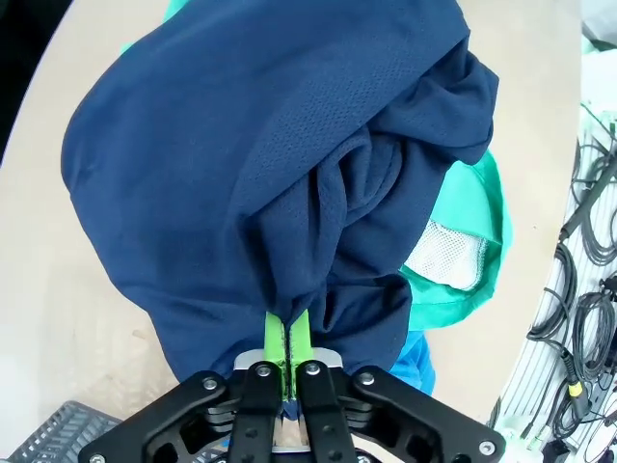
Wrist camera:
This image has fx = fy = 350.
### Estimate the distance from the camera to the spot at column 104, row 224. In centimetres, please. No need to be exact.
14 cm

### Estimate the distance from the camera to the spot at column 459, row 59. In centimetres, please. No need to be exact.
13 cm

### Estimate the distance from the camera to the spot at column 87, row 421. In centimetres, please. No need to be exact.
24 cm

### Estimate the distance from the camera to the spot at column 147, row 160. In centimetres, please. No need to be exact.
13 cm

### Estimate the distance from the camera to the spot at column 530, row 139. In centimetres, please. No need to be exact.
33 cm

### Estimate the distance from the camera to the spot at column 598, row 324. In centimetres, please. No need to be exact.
57 cm

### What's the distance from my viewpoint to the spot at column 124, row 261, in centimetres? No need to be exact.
14 cm

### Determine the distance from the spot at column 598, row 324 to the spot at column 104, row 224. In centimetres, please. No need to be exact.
88 cm

